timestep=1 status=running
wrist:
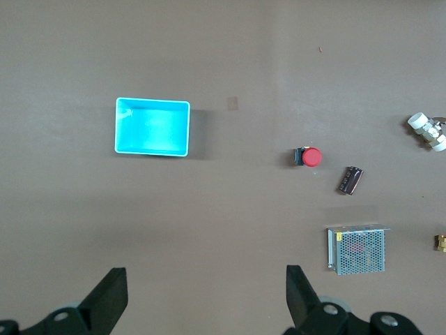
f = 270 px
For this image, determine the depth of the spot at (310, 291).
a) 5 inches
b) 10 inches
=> a)
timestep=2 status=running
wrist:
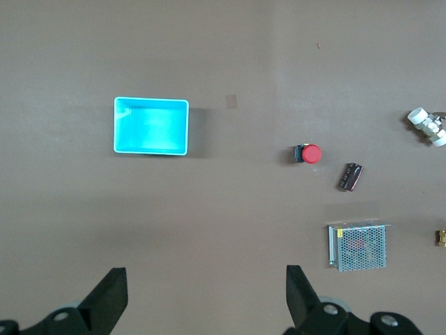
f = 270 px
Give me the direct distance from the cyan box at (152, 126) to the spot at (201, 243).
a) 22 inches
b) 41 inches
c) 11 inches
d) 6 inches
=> c)
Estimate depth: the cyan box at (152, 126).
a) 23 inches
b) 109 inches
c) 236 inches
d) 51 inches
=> a)
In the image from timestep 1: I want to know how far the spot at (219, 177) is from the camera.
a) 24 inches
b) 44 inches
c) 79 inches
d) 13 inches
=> a)
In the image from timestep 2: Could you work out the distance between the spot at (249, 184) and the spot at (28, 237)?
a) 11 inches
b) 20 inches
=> b)
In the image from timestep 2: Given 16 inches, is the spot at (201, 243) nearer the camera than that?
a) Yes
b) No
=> b)
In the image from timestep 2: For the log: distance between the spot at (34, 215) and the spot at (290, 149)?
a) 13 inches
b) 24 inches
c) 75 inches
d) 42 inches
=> b)
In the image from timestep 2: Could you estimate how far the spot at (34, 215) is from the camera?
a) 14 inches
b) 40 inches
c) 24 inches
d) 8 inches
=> c)
